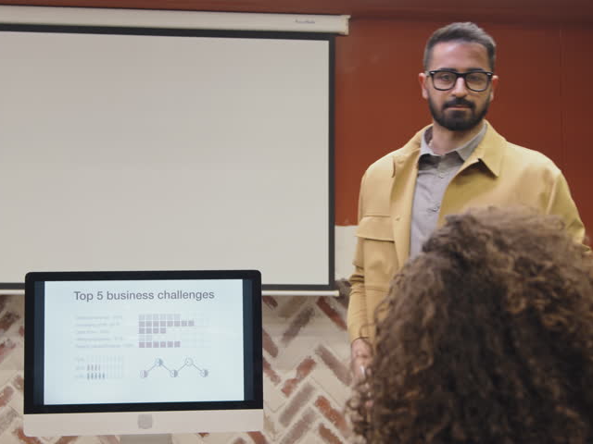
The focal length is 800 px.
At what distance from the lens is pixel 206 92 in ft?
11.0

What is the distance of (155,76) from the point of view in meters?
3.35

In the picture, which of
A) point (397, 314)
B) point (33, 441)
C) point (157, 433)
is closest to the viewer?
point (397, 314)

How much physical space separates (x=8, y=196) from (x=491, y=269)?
2934mm

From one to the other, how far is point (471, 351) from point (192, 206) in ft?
9.00

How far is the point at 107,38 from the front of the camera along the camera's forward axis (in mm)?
3345

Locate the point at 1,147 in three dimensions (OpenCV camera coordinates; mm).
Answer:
(-1201, -304, 3278)

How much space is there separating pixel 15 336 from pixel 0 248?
14.2 inches

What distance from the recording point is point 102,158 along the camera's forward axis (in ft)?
10.9

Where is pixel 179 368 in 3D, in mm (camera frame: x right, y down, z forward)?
(-256, 321, 1752)

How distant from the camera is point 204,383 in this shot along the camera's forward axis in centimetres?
176

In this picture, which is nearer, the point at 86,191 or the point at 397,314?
the point at 397,314

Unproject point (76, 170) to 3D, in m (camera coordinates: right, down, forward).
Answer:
(-0.90, -0.21, 3.30)

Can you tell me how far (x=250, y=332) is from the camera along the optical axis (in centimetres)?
179

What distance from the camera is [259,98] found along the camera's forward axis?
3.37 meters

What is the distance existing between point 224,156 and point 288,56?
50cm

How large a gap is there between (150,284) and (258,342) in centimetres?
27

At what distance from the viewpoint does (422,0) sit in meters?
3.29

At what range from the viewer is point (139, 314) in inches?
69.3

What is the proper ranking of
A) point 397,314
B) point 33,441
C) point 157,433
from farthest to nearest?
point 33,441, point 157,433, point 397,314

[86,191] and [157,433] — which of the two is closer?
[157,433]

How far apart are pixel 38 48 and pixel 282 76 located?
3.32ft
